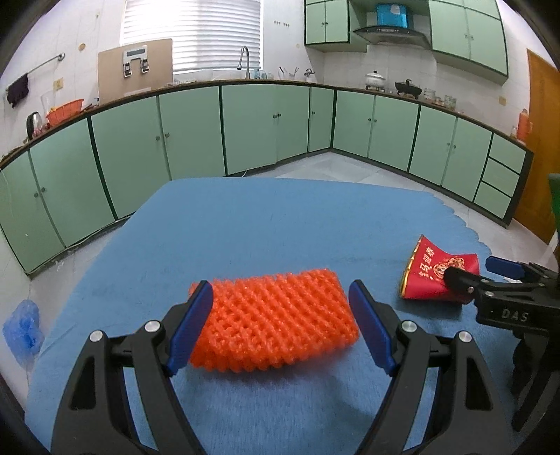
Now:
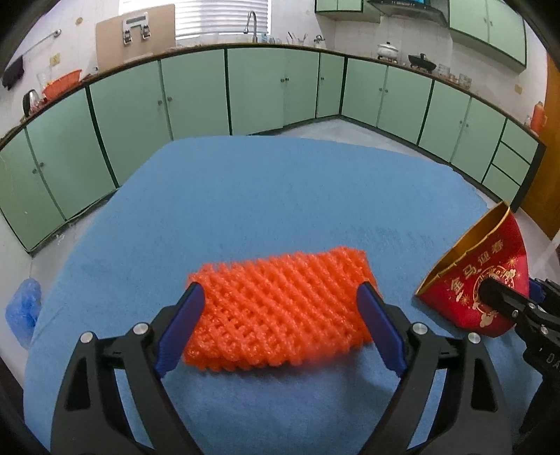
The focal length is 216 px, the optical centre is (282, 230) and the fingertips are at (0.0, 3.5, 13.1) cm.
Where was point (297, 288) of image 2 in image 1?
[278, 301]
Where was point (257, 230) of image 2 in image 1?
[245, 258]
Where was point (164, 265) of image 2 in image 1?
[165, 288]
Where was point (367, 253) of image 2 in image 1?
[338, 274]
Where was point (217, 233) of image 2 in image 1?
[211, 261]
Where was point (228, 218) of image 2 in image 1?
[221, 249]
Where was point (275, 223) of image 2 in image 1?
[261, 252]
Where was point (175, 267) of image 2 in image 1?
[175, 289]
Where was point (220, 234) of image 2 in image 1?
[214, 262]
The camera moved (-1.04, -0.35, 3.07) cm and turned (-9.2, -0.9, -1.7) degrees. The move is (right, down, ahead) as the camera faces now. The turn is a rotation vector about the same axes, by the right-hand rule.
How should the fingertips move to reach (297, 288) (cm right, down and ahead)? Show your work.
In image 1: (278, 301)
Lens distortion: too large to triangulate
Depth ≈ 11.9 cm
Right of the camera = (x − centre x) × depth ÷ focal length = (297 − 282) × 11.9 ÷ 216 = 0.8 cm
Down from the camera = (y − centre y) × depth ÷ focal length = (288 − 230) × 11.9 ÷ 216 = 3.2 cm
Offset = (right, down, depth) − fingertips = (0.8, 3.2, 11.9) − (0.0, 3.5, 13.1) = (0.8, -0.3, -1.2) cm
Between the fingers? yes
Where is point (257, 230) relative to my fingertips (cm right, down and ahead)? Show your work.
In image 1: (245, 258)
Lens distortion: small
With the camera's turn undone = (245, 258) rotated by (9.2, 0.9, 1.7) degrees = (248, 222)
Disparity in x = 248 − 257 = -9 px, too small to triangulate
Depth ≈ 18.9 cm
Right of the camera = (x − centre x) × depth ÷ focal length = (257 − 282) × 18.9 ÷ 216 = -2.2 cm
Down from the camera = (y − centre y) × depth ÷ focal length = (230 − 230) × 18.9 ÷ 216 = 0.0 cm
Offset = (right, down, depth) − fingertips = (-2.2, 0.0, 18.9) − (0.0, 3.5, 13.1) = (-2.2, -3.5, 5.8) cm
Between the fingers? no
